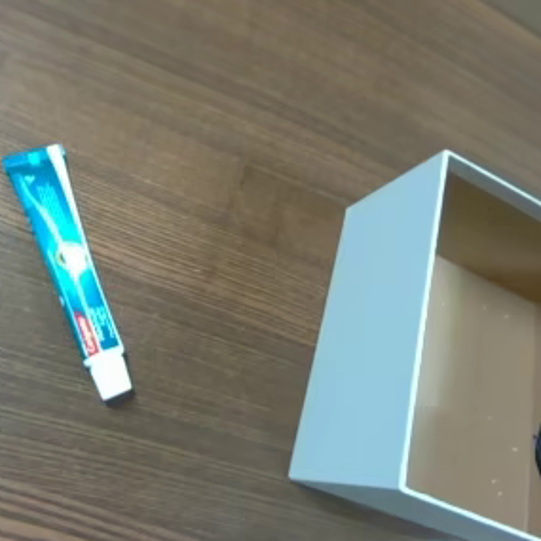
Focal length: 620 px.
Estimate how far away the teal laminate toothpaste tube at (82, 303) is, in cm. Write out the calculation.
Real size ≈ 14.5 cm
Endpoints: (31, 150), (114, 398)
Apparent size = √((114 − 31)² + (398 − 150)²) = 262 px
Depth = focal length × real size / apparent size = 620 × 14.5 / 262 = 34.3 cm
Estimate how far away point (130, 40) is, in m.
0.410
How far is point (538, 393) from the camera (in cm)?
44.7
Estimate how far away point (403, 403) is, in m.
0.284
